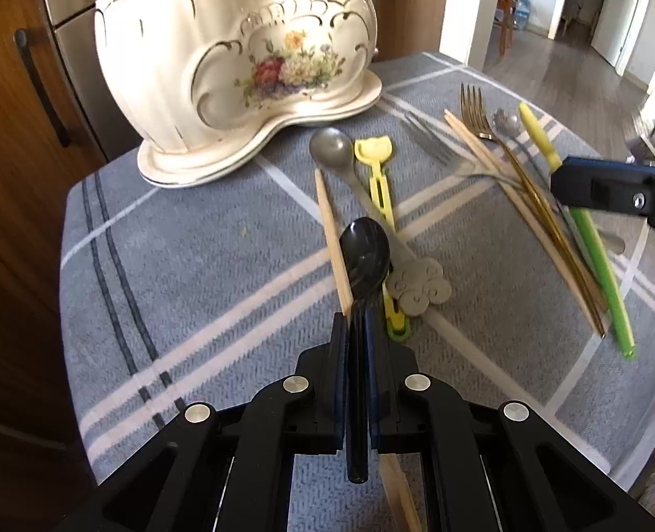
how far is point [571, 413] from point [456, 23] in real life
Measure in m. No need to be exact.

Looks like 1.10 m.

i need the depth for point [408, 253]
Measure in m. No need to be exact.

Approximately 0.16 m.

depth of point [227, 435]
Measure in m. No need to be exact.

It's about 0.07 m away.

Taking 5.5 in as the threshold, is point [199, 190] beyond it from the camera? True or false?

True.

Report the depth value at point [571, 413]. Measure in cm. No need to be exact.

Somewhere near 10 cm.

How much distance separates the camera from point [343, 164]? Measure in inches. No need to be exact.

About 7 in from the camera.

